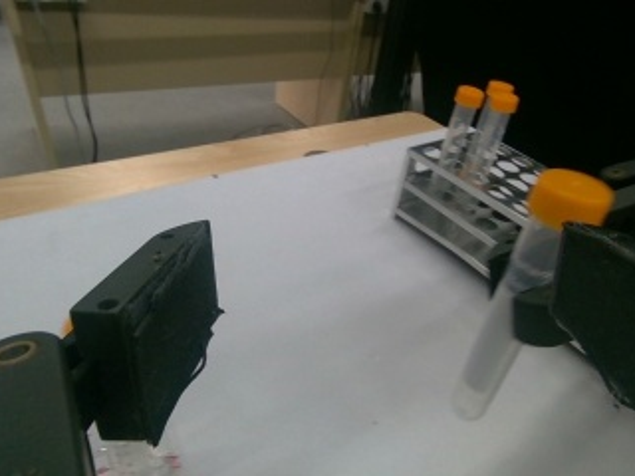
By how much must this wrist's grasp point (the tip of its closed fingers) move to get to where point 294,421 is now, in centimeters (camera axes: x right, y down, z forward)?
(-2.8, 10.0, 12.9)

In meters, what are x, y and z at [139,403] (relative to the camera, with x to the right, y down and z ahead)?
(-0.028, 0.027, 0.070)

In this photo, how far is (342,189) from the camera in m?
0.44

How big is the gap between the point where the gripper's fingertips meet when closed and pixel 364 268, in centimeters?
24.0

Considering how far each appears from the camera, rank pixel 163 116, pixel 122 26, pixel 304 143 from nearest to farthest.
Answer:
1. pixel 304 143
2. pixel 122 26
3. pixel 163 116

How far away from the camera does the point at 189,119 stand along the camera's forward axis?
6.993 feet

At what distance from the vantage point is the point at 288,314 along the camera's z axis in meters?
0.30

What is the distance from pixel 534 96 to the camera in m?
1.12

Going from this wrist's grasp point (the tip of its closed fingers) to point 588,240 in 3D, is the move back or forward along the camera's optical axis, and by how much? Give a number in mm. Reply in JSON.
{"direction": "back", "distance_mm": 30}

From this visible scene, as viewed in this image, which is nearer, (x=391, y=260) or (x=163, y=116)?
(x=391, y=260)

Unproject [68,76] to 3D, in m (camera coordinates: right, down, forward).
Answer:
(-0.755, -0.492, 1.339)

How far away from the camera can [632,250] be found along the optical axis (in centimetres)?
7.2

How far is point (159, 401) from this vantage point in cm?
7.5

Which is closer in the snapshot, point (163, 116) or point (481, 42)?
point (481, 42)

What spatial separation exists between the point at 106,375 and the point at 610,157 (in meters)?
1.18

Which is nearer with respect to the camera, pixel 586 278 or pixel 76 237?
pixel 586 278

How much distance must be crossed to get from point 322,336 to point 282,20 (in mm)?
1528

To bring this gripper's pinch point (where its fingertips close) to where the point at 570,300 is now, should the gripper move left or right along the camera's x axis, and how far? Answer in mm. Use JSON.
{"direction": "right", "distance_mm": 37}

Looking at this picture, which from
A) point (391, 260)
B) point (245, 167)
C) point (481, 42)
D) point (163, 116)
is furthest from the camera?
point (163, 116)

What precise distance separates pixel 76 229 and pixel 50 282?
0.200 ft

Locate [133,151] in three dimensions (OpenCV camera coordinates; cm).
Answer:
(-75.8, -35.8, 182.1)

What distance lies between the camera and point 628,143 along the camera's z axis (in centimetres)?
92.9

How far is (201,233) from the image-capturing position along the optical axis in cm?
9.1

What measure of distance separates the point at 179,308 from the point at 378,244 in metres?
0.30

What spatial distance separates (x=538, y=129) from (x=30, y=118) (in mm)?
2069

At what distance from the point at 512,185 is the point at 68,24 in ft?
4.54

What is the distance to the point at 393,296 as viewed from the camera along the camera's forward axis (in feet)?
1.07
